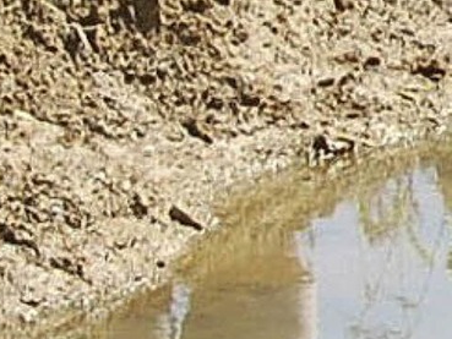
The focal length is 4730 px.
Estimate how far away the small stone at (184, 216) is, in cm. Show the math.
Endpoints: (169, 209), (202, 230)
True size ≈ 8.5 cm
Size in pixels = √((202 − 169)² + (230 − 209)²) = 39 px
Distance from the camera = focal length × true size ÷ size in pixels = 4730 × 8.5 ÷ 39 = 1030.9 cm
